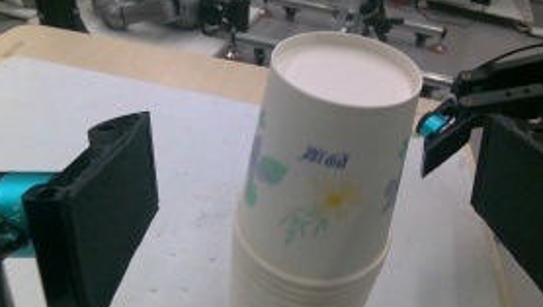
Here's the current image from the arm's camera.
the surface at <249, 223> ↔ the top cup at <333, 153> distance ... 5.5cm
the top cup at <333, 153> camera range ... 13.6cm
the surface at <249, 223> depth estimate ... 17.3cm
